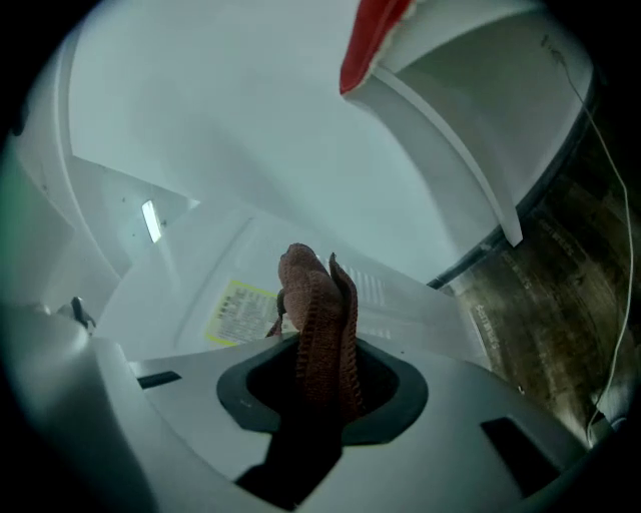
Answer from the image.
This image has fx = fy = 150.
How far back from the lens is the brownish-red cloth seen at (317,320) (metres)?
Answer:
Roughly 0.084 metres
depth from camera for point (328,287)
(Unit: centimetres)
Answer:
Roughly 9.7 centimetres
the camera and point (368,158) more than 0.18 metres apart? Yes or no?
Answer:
Yes
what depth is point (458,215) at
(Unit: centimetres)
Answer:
Roughly 33.7 centimetres
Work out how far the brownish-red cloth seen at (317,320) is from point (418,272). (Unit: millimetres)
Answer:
Roughly 553 millimetres
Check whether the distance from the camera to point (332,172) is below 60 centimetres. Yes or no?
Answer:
Yes
